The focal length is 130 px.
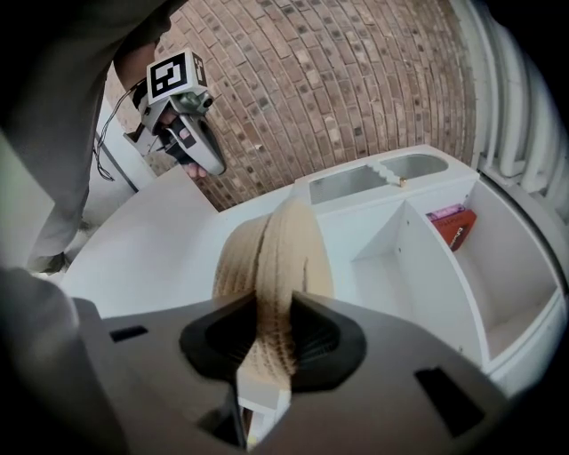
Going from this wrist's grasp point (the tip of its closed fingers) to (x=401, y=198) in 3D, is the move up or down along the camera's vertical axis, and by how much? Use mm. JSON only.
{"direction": "up", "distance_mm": 126}

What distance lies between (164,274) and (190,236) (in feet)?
0.705

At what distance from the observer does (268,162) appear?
67.4 cm

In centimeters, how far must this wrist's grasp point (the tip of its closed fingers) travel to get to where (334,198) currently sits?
34.5

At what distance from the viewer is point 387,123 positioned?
17.12 inches

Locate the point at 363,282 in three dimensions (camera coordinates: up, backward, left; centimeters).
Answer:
(-19.7, -40.7, -29.3)

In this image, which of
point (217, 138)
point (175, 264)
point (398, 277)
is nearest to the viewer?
point (398, 277)

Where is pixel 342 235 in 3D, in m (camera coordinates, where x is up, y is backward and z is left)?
(-0.030, -0.398, -0.198)

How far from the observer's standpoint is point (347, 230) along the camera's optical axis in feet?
1.249

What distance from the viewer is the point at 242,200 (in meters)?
0.877

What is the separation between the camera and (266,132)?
566 mm

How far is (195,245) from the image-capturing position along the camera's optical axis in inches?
23.41

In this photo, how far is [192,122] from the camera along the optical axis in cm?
14.1

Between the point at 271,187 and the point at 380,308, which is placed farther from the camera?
the point at 271,187

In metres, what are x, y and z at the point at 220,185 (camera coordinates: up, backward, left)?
(0.265, -0.804, 0.379)

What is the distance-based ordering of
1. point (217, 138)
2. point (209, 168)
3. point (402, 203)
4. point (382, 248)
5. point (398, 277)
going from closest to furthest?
point (209, 168) < point (402, 203) < point (398, 277) < point (382, 248) < point (217, 138)

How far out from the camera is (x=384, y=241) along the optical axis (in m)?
0.391

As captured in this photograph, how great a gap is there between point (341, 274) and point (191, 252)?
0.666 m

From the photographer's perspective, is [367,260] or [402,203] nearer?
[402,203]

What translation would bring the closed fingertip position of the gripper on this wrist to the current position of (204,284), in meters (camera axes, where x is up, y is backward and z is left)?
(-0.238, -0.479, 0.364)

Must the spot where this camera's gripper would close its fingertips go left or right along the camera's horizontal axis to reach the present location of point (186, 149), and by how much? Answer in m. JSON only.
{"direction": "left", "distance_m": 0.124}

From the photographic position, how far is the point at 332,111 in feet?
1.509

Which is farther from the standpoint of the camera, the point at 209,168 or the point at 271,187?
the point at 271,187

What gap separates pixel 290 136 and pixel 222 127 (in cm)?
34.3

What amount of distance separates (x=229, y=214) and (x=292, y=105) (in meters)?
0.666

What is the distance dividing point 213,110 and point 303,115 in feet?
1.413

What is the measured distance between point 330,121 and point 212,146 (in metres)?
0.567
